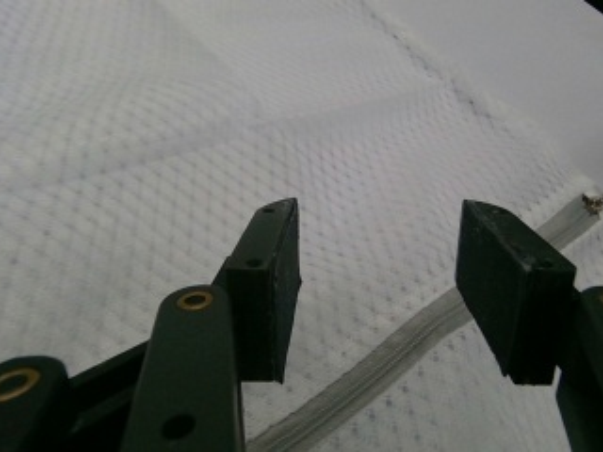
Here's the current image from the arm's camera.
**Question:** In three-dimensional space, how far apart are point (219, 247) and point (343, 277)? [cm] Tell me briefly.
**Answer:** Taking depth into account, point (219, 247) and point (343, 277) are 5.0cm apart.

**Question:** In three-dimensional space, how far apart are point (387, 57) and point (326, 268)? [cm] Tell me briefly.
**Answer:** Taking depth into account, point (387, 57) and point (326, 268) are 16.2cm apart.

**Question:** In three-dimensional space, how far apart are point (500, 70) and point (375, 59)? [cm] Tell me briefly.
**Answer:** Taking depth into account, point (500, 70) and point (375, 59) are 9.8cm apart.

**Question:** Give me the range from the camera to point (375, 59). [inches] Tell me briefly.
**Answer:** The camera is separated from point (375, 59) by 9.9in.

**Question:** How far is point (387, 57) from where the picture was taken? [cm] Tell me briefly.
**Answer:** In this image, the depth of point (387, 57) is roughly 25.6cm.

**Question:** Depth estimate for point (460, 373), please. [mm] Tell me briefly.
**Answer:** Seen from the camera, point (460, 373) lies at a depth of 148mm.

